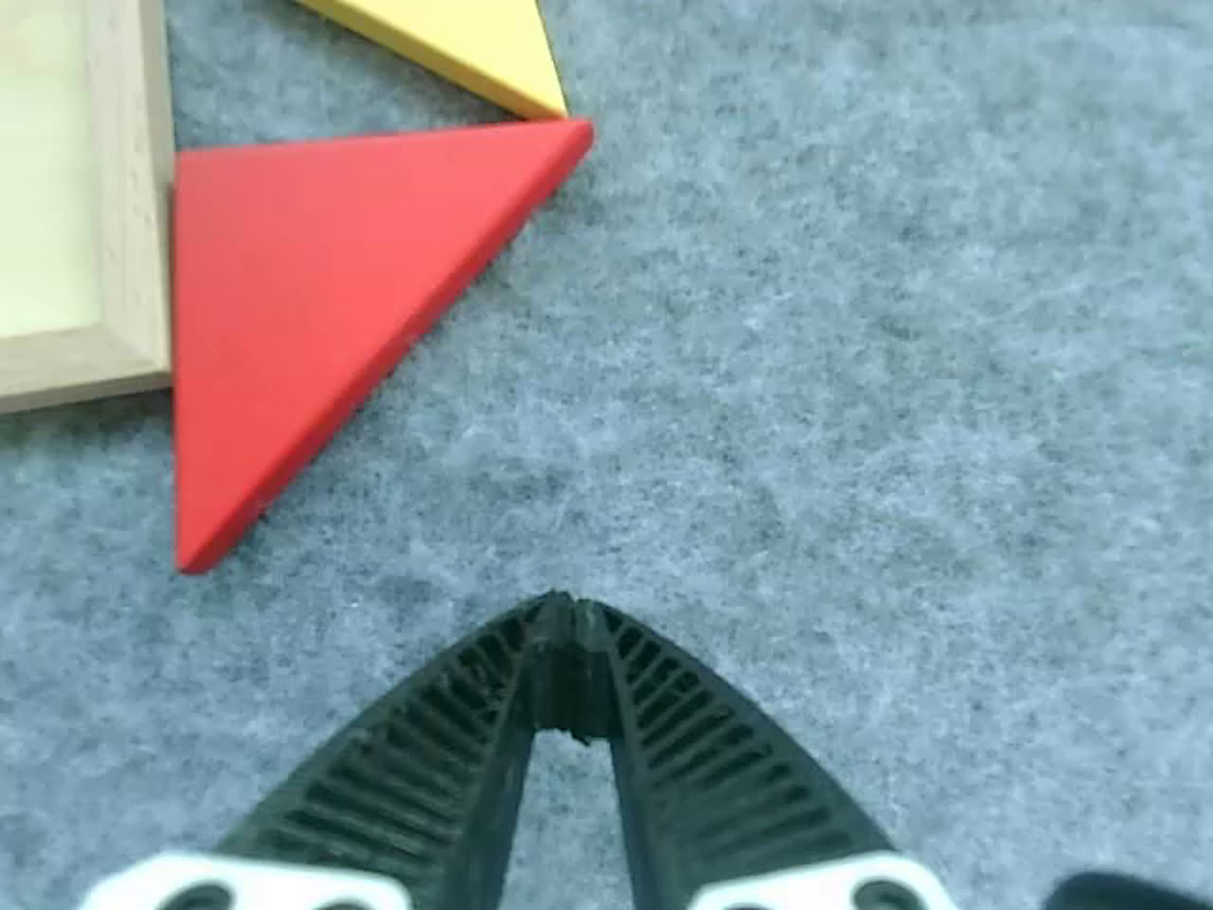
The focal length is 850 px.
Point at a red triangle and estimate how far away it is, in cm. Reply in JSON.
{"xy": [323, 254], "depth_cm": 13.7}
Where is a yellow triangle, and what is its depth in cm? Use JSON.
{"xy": [486, 46], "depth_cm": 14.4}
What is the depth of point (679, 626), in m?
0.137
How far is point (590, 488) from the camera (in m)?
0.141
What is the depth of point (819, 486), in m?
0.141
